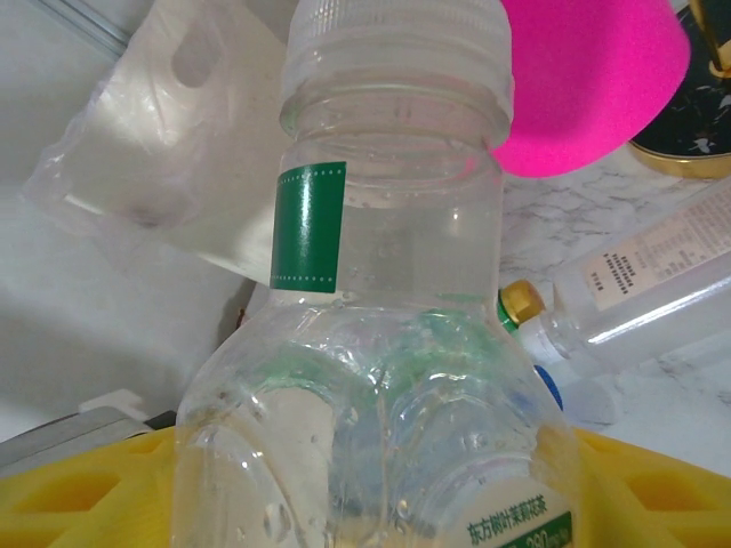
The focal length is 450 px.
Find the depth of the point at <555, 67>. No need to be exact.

15 cm.

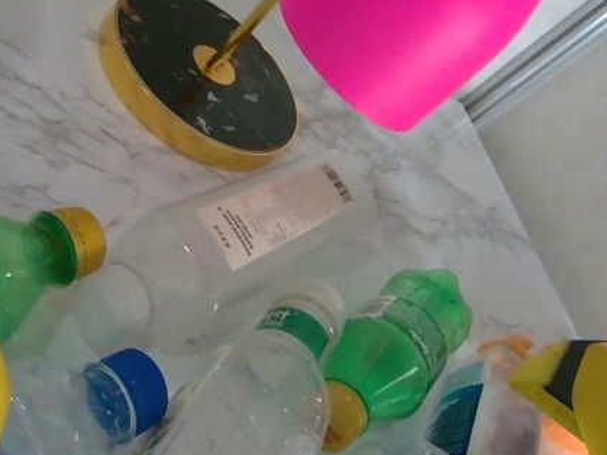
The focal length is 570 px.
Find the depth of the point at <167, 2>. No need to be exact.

39 cm.

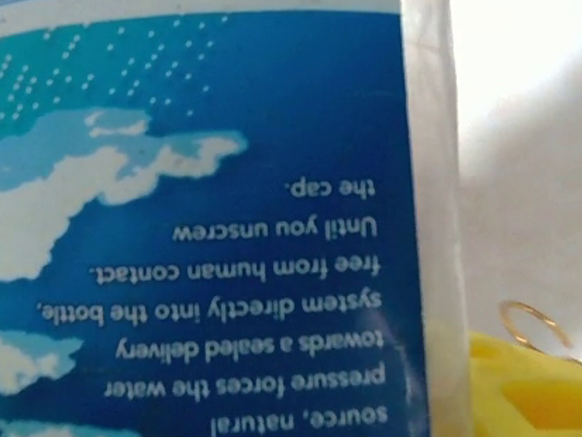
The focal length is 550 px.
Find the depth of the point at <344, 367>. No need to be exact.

6 cm.

